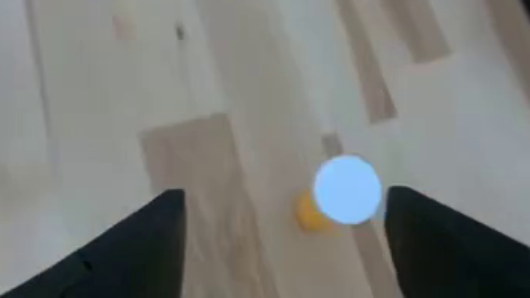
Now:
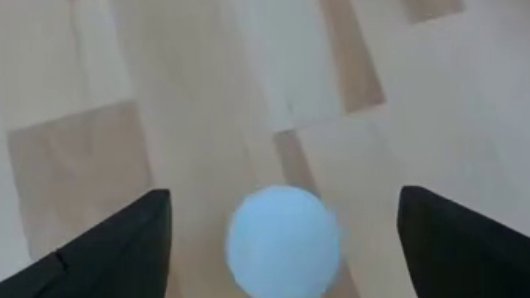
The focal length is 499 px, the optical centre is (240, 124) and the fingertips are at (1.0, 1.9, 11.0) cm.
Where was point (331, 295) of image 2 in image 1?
[365, 252]
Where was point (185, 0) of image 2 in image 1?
[258, 44]
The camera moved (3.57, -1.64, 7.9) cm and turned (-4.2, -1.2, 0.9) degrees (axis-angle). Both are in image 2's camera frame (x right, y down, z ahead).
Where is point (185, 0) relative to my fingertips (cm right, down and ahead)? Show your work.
In image 1: (258, 44)
Lens distortion: small
With the camera's turn undone = (258, 44) rotated by (4.2, 1.2, -0.9) degrees = (267, 6)
Shift in x = 267 - 185 = 82 px
Pixels from centre = 267 - 240 = 27 px
Depth = (focal length * move right - pixels from centre * move ahead) / shift = (499 * 3.57 - 27 * 7.9) / 82 = (1781.43 - 213.3) / 82 = 1568.13 / 82 = 19.1 cm
Right of the camera = (x - centre x) * depth / focal length = (185 - 240) * 19.1 / 499 = -2.1 cm
Down from the camera = (y - centre y) * depth / focal length = (0 - 124) * 19.1 / 499 = -4.7 cm
Offset = (right, down, depth) - fingertips = (-2.1, -4.7, 19.1) - (1.0, 1.9, 11.0) = (-3.1, -6.6, 8.1) cm
Is that point where the fingertips would close? no
